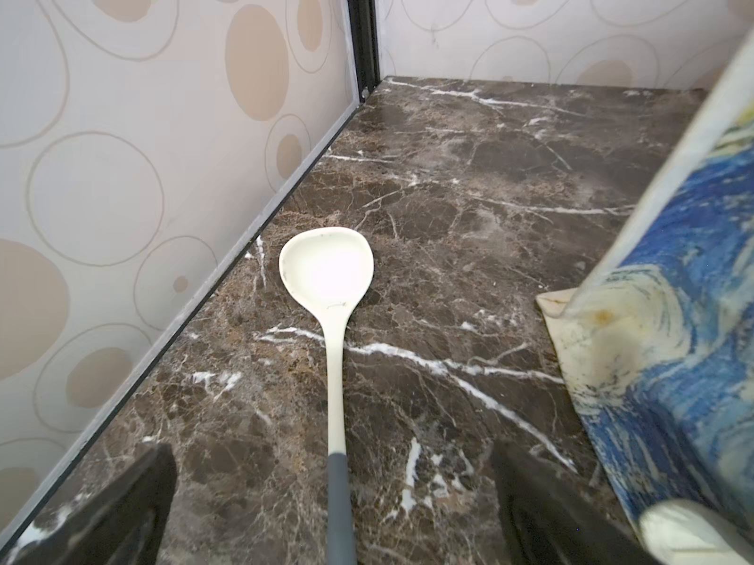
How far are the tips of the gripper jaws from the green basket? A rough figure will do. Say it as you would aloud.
can't see any green basket
